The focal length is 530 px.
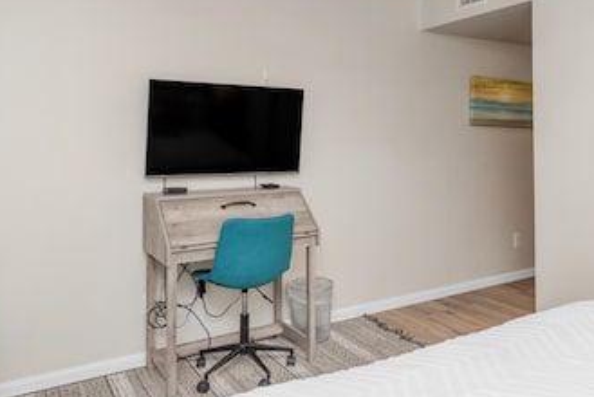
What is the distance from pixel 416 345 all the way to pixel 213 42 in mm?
2314

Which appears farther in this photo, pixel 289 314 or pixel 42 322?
pixel 289 314

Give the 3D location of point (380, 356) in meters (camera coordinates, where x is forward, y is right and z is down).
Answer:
(3.33, 0.52, 0.95)

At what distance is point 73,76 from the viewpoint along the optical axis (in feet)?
9.81

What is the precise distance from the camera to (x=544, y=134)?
121 inches

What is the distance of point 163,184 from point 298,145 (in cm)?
88

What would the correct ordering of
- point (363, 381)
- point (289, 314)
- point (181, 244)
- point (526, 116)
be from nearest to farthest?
1. point (363, 381)
2. point (181, 244)
3. point (289, 314)
4. point (526, 116)

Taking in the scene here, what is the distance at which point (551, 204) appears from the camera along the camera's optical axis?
3090 mm

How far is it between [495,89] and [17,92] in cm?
354

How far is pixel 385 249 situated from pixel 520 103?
6.22 feet

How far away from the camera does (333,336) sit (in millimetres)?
3644

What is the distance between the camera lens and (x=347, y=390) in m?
1.37

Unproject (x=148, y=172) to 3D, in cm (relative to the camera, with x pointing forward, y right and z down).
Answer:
(316, -83, -16)

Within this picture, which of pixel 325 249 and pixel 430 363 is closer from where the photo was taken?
pixel 430 363

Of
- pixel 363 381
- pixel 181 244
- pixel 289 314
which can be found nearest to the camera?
pixel 363 381

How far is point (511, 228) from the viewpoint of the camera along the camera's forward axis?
470cm

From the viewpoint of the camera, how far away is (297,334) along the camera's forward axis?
3.51m

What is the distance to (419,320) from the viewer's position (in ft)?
12.8

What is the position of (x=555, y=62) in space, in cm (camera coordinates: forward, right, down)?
(296, 156, -82)

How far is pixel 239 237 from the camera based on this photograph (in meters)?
2.84

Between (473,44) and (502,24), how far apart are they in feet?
1.82

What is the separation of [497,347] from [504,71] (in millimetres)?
3482
